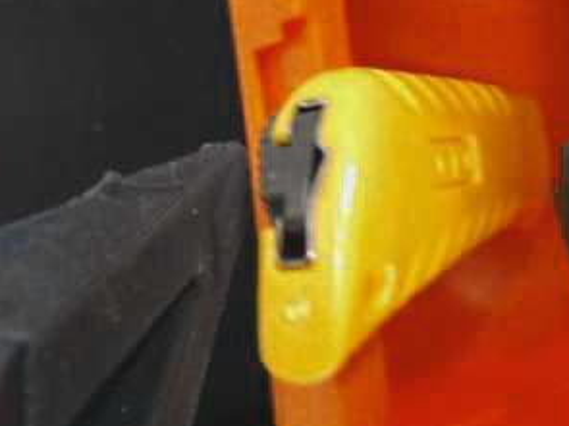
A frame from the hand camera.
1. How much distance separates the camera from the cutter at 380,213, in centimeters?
16.2 centimeters
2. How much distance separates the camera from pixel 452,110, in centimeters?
19.8 centimeters
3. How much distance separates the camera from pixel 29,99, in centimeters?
33.1 centimeters
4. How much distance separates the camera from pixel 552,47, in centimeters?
29.2 centimeters
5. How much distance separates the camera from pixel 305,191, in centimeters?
15.8 centimeters
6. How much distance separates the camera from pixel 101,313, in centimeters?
9.6 centimeters
